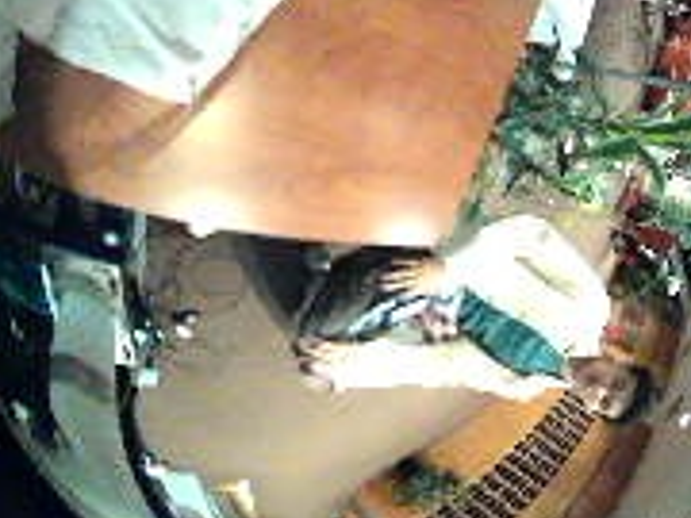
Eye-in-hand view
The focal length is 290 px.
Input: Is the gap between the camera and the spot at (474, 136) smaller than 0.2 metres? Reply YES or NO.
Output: NO.
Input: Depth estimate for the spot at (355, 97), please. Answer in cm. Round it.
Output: 29 centimetres.
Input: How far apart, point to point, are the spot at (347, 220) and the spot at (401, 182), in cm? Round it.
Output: 9 centimetres.
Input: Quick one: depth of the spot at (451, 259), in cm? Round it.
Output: 71 centimetres.
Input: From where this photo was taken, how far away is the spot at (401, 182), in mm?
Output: 383 millimetres.
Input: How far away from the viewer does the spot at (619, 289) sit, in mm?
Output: 4317 millimetres.
